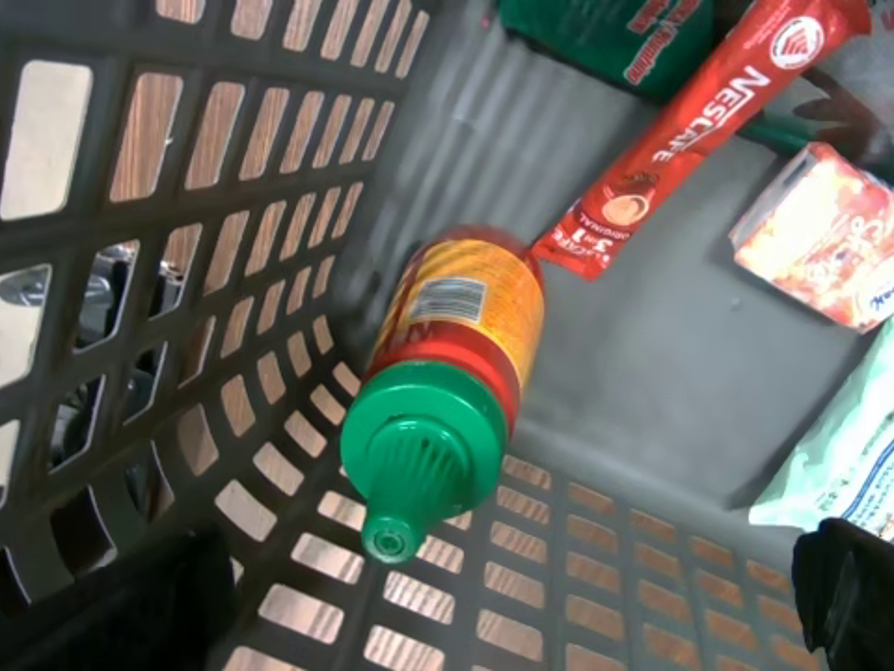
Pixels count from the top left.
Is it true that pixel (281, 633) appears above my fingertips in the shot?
No.
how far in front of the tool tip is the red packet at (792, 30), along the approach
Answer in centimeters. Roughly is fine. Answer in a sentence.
Moving straight along its axis, the tool tip reaches the level of the red packet at (792, 30) after 12 cm.
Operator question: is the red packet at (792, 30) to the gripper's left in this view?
No.
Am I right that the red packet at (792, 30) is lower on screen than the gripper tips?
No.
